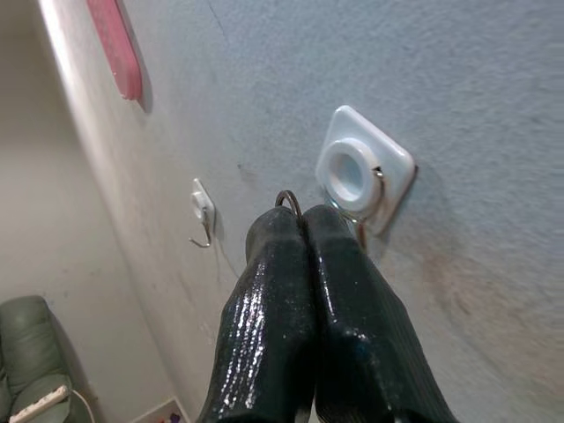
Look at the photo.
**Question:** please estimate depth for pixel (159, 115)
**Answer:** 37.1 centimetres.

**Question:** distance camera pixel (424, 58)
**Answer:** 10.3 centimetres.

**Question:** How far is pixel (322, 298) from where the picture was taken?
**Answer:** 6.3 centimetres.

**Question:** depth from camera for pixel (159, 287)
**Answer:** 80.9 centimetres.

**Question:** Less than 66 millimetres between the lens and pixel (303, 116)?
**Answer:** No.

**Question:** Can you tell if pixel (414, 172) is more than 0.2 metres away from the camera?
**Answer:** No.

